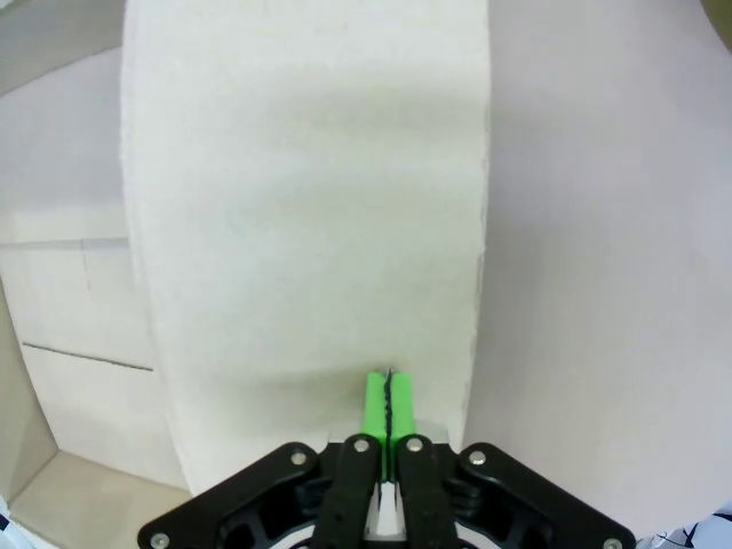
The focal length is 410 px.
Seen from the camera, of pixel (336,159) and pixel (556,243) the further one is pixel (556,243).
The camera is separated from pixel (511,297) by 221 mm.
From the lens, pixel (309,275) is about 126 mm away.
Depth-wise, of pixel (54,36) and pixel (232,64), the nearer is pixel (232,64).
